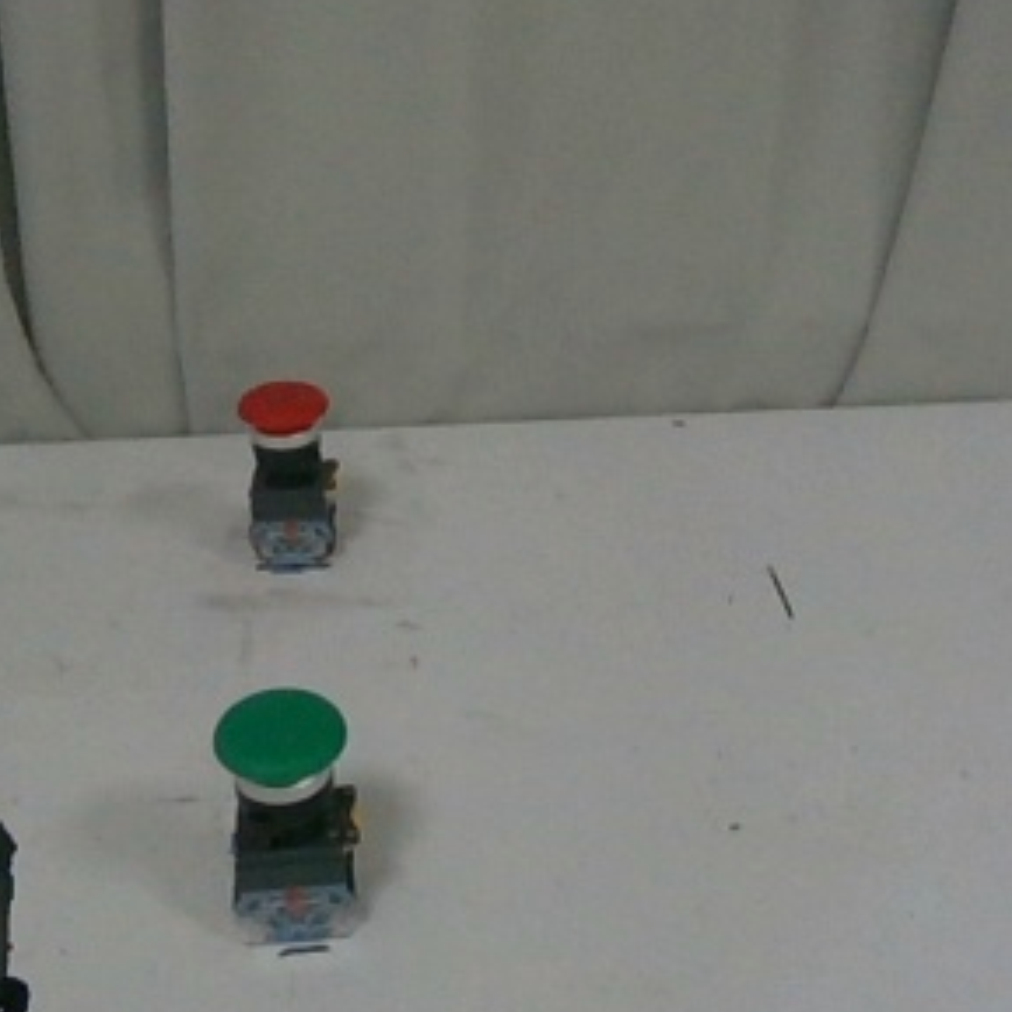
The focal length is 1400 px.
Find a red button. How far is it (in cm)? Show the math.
Location: (281, 407)
Edge pixels: (239, 409), (327, 409)
Size in the image = 327 - 239 = 88 px
Real size ~ 3.6 cm
Distance = focal length * real size / size in the image = 1400 * 3.6 / 88 = 57.3 cm
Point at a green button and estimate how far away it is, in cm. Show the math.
Location: (281, 737)
Edge pixels: (215, 740), (344, 740)
Size in the image = 344 - 215 = 129 px
Real size ~ 3.6 cm
Distance = focal length * real size / size in the image = 1400 * 3.6 / 129 = 39.1 cm
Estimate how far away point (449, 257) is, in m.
0.66
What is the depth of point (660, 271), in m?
0.66
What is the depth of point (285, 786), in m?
0.39
